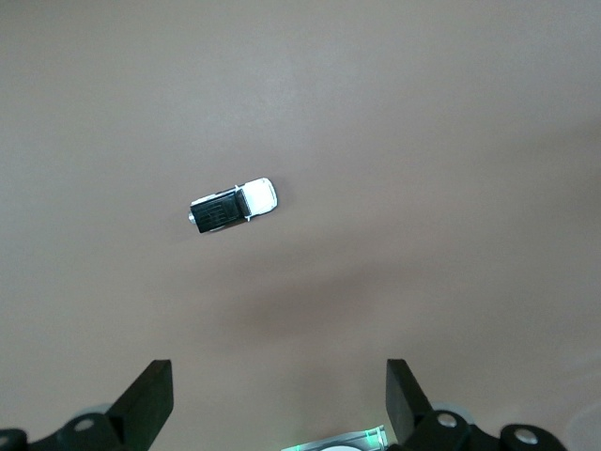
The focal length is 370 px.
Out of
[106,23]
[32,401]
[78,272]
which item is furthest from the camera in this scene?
[32,401]

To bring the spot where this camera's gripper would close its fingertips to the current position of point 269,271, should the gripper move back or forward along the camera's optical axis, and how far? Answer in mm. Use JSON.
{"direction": "forward", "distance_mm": 429}

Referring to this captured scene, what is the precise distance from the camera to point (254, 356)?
24.50 inches

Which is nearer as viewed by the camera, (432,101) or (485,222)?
(432,101)

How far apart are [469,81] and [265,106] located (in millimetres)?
310

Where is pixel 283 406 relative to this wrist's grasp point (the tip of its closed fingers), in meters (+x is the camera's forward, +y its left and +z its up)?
(0.480, 0.026, -0.252)

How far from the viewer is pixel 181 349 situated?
61.4 centimetres

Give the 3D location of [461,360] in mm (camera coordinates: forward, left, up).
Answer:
(641, -280, -232)

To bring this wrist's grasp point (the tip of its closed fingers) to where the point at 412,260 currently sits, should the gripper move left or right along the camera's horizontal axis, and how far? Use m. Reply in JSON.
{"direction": "right", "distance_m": 0.190}

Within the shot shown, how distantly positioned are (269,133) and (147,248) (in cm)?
26.4

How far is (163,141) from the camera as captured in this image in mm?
545

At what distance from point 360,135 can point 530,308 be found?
422mm

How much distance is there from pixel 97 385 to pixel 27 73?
0.503m

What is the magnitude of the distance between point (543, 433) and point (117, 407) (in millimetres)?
124

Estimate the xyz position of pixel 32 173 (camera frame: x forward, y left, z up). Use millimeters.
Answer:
(544, 409, 85)

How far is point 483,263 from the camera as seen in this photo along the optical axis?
606 millimetres

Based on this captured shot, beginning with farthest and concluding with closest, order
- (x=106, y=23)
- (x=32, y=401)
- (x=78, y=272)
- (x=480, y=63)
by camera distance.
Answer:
1. (x=32, y=401)
2. (x=78, y=272)
3. (x=480, y=63)
4. (x=106, y=23)

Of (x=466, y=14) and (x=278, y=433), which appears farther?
(x=278, y=433)

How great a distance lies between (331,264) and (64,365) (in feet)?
1.586

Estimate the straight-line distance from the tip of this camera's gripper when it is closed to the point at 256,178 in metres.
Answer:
0.427

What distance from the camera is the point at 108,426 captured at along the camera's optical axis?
0.348ft

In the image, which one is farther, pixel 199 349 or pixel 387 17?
pixel 199 349

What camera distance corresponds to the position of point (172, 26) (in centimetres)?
51.2

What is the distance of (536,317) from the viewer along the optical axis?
2.068ft

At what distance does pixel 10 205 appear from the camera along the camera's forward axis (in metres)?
0.552

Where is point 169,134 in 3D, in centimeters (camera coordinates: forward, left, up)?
(54.3, 20.1, 14.2)

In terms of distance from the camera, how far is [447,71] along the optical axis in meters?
0.542
